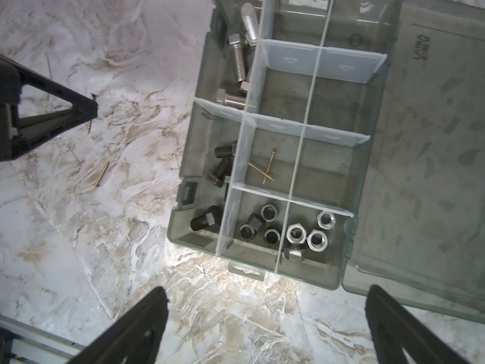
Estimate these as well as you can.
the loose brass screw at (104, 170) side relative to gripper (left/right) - left
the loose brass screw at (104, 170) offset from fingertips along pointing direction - 214 millimetres
